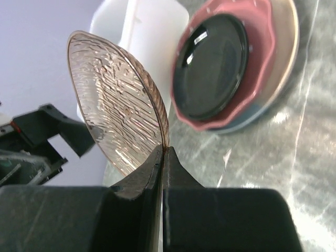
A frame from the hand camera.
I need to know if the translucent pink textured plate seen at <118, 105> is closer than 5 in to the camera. nope
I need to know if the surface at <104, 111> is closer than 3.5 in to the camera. nope
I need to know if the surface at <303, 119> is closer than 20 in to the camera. yep
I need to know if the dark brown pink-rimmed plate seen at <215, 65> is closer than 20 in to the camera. yep
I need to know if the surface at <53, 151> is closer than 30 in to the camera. yep
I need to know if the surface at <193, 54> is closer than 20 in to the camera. yep
